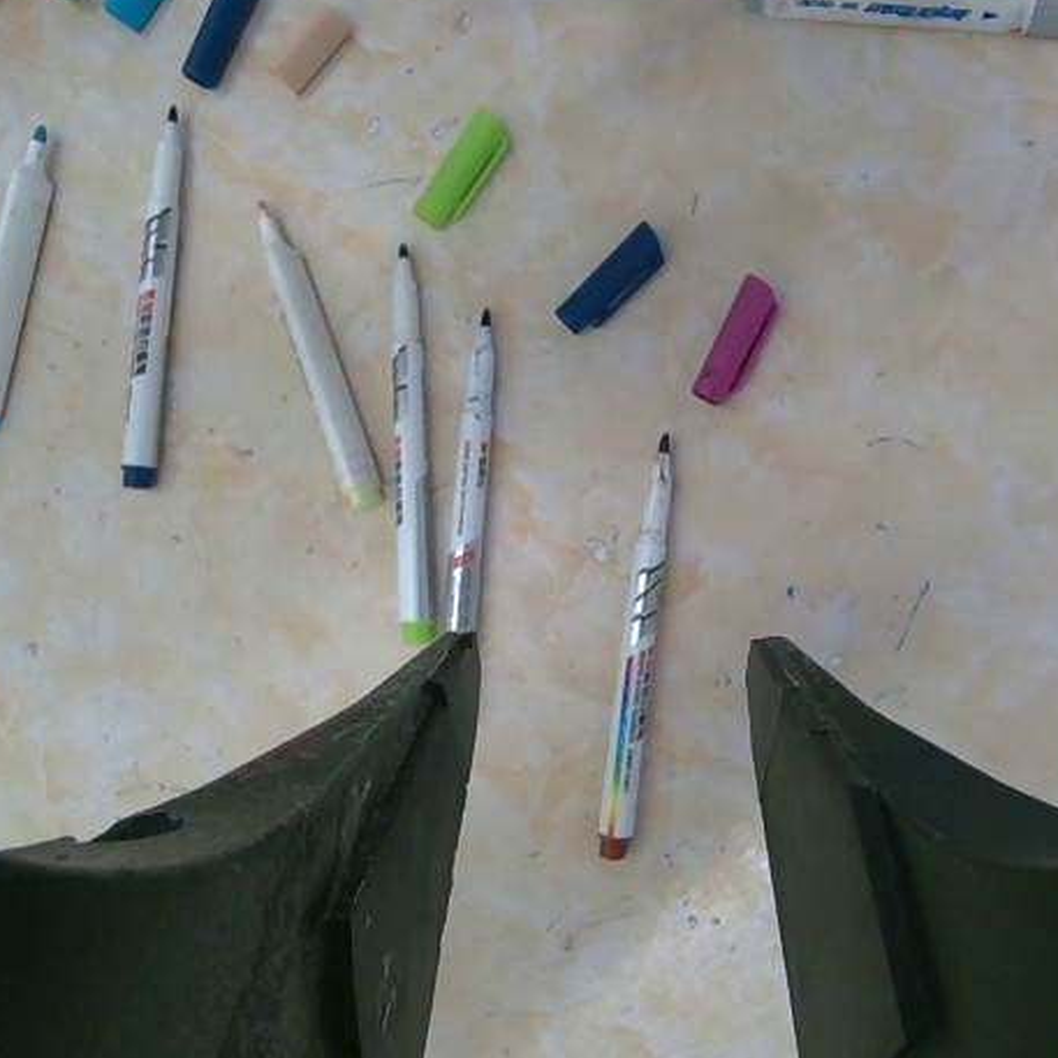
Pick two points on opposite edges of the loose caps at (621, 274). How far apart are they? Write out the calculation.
True size: about 4.1 cm
Opposite edges: (569, 327), (659, 237)
Size in pixels = sqrt((659 - 569)^2 + (327 - 237)^2) = 127 px
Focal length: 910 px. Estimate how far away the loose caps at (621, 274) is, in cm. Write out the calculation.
Distance from the camera = focal length * true size / size in pixels = 910 * 4.1 / 127 = 29.4 cm
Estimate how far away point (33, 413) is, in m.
0.319
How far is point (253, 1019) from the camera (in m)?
0.062
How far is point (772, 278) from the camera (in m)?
0.299
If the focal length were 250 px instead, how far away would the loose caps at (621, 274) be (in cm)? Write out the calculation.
Distance from the camera = focal length * true size / size in pixels = 250 * 4.1 / 127 = 8.1 cm
